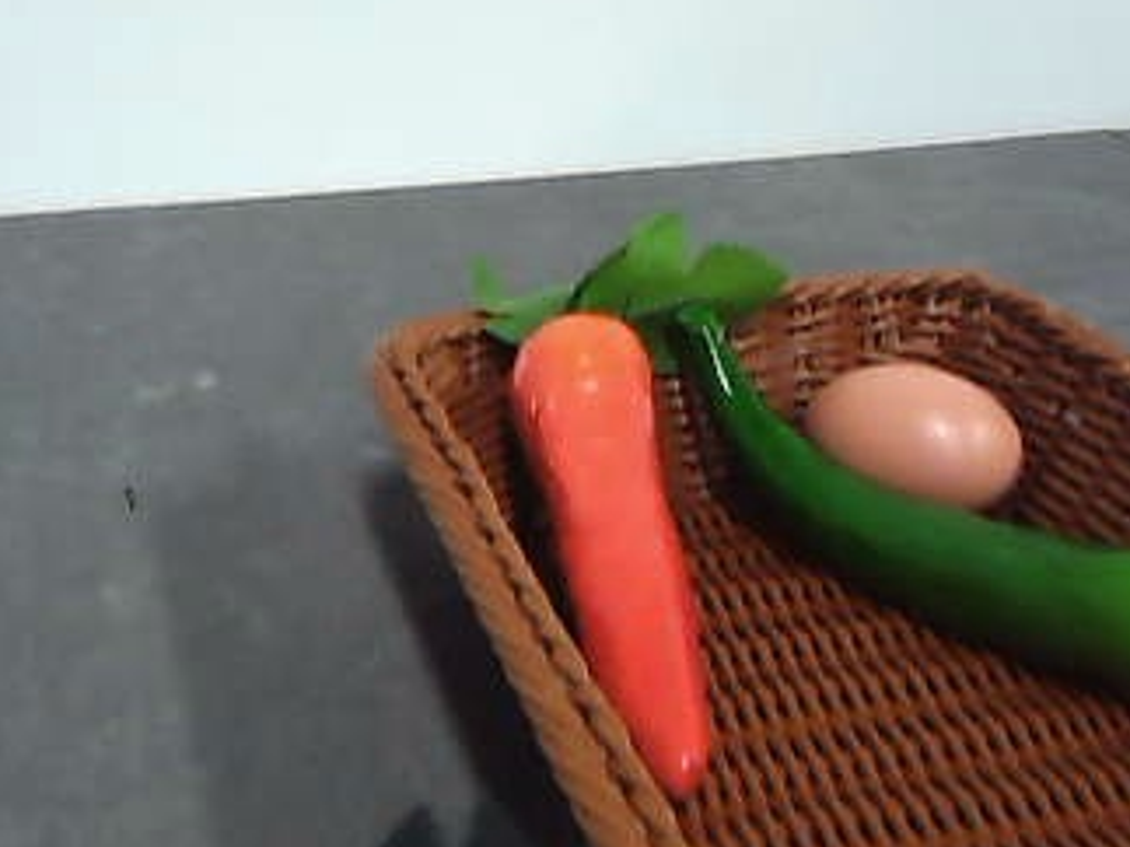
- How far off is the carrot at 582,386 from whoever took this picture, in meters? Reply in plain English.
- Close to 0.410 metres.
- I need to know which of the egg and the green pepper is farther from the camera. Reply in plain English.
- The egg is farther.
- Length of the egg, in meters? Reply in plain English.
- Approximately 0.055 metres.
